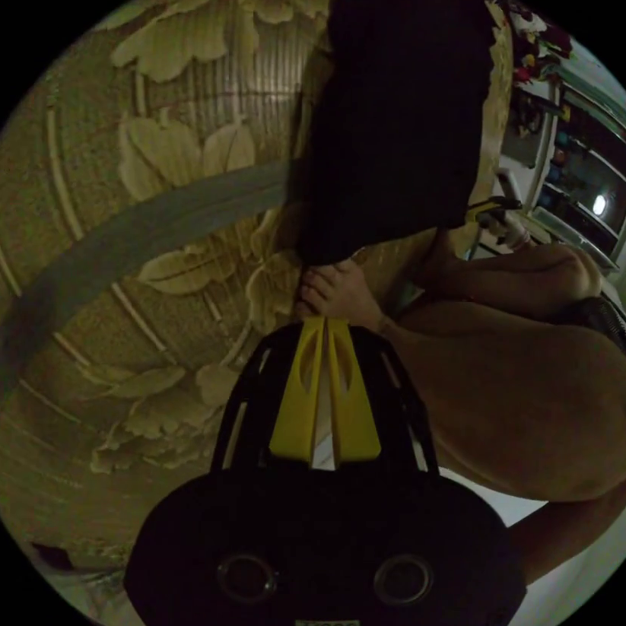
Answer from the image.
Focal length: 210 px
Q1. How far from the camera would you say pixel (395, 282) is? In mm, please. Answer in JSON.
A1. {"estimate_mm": 453}

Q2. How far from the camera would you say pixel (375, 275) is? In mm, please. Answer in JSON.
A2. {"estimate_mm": 364}

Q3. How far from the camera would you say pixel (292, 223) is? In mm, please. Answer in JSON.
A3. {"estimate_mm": 190}

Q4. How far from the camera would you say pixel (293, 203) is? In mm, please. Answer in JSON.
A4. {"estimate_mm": 175}

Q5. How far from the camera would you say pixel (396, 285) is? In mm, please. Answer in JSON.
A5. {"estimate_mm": 469}

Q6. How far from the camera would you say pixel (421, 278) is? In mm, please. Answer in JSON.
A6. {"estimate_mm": 532}

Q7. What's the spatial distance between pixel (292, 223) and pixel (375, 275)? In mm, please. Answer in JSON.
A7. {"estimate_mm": 218}

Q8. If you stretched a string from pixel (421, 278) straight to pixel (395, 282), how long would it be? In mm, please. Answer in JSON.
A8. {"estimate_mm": 139}

